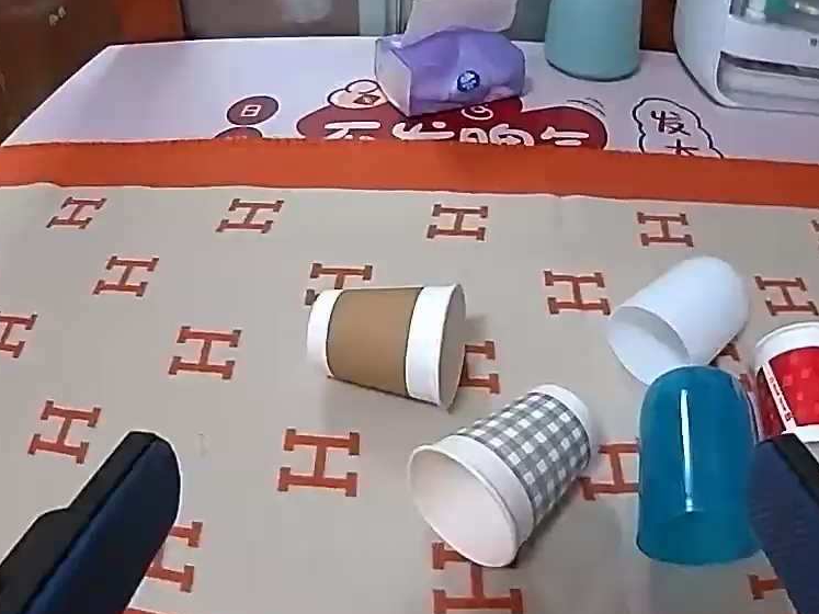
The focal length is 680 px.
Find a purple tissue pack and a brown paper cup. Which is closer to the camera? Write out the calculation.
Purple tissue pack: pixel (454, 67), depth ~ 67.2 cm
Brown paper cup: pixel (387, 339), depth ~ 38.1 cm
Depths: 38.1 < 67.2
Closer to the camera: brown paper cup
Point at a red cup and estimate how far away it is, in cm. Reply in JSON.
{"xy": [800, 359], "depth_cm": 36.3}
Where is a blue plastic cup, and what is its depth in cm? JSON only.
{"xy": [697, 433], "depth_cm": 33.4}
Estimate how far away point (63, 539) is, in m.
0.076
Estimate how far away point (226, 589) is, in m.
0.310
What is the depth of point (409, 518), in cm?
35.1
